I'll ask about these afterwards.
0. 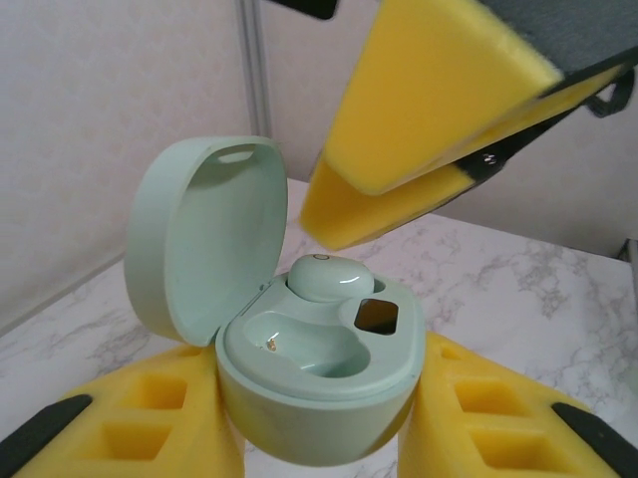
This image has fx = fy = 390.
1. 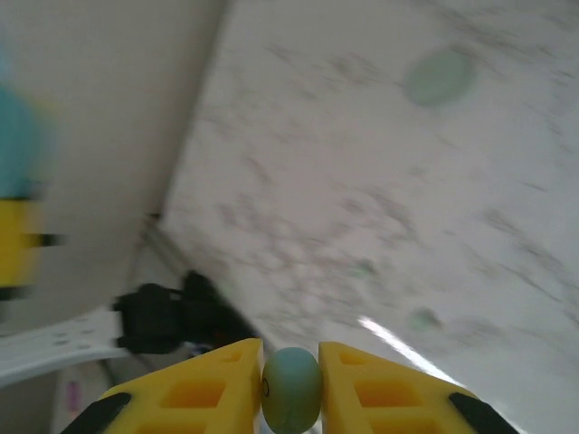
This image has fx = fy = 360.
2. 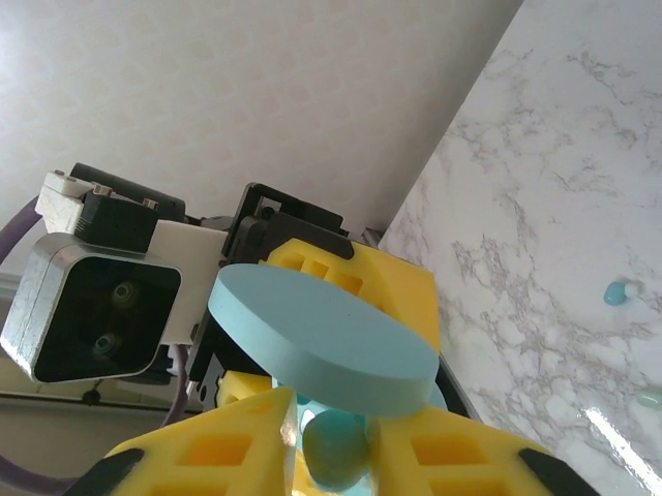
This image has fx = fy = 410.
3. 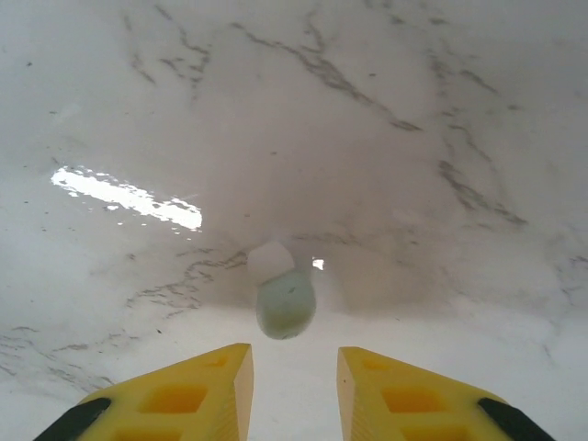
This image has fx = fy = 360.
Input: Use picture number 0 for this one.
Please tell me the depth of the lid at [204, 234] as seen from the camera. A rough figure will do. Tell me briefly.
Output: Approximately 3 inches.
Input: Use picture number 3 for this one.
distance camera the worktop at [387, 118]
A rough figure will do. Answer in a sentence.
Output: I'd say 3 inches.
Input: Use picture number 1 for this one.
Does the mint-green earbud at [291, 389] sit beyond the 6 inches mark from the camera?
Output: No
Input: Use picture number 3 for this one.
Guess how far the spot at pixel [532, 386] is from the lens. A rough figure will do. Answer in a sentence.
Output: I'd say 5 inches.
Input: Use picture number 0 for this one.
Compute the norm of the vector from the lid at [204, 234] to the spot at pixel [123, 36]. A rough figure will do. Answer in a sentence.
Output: It's about 24 inches.
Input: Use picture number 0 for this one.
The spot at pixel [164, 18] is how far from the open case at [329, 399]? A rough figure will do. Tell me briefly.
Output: Roughly 28 inches in a straight line.
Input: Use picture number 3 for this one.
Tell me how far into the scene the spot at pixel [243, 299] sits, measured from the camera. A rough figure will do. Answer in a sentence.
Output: I'd say 4 inches.
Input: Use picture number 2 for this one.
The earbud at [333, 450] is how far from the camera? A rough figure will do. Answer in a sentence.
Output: I'd say 3 inches.
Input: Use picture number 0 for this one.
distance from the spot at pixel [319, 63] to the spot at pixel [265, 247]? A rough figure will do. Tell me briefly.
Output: Somewhere around 29 inches.
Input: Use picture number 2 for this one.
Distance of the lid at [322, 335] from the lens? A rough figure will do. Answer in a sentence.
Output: The camera is 3 inches from the lid at [322, 335].
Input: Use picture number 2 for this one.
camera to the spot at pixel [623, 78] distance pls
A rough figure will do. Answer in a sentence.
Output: I'd estimate 16 inches.
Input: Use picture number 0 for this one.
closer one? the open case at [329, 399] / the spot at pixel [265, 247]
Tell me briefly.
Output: Looks like the open case at [329, 399].
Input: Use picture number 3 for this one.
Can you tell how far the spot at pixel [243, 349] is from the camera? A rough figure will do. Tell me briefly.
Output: 3 inches from the camera.
